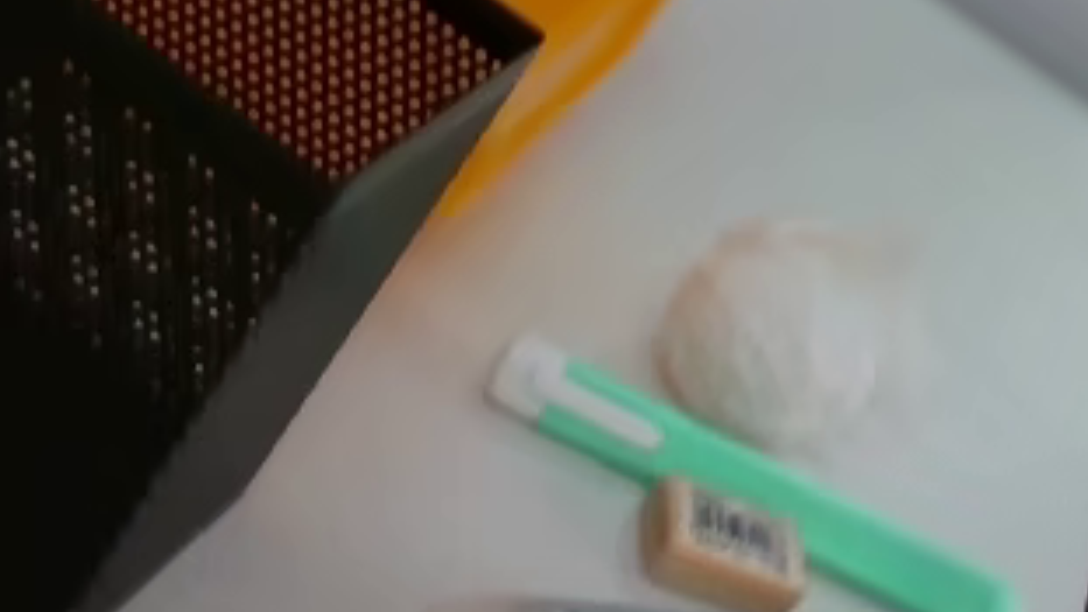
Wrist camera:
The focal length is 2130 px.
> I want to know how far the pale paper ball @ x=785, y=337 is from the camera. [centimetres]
46.1 centimetres
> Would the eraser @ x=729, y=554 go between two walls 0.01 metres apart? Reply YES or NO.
NO
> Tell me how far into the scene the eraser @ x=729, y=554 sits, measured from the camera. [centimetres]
42.9 centimetres
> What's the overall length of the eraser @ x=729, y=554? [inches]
1.4 inches
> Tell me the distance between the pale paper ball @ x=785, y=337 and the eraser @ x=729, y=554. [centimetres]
5.3 centimetres
